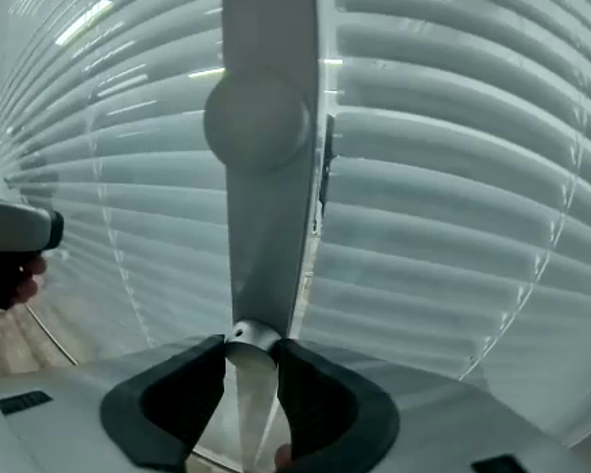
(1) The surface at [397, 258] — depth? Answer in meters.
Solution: about 0.139 m
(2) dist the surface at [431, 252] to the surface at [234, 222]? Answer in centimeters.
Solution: about 12.9 cm
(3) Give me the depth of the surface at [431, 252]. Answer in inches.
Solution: about 5.2 in
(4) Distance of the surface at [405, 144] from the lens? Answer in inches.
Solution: about 4.4 in
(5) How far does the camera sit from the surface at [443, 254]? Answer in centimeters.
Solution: about 13.1 cm
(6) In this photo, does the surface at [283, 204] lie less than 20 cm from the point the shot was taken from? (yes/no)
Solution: yes
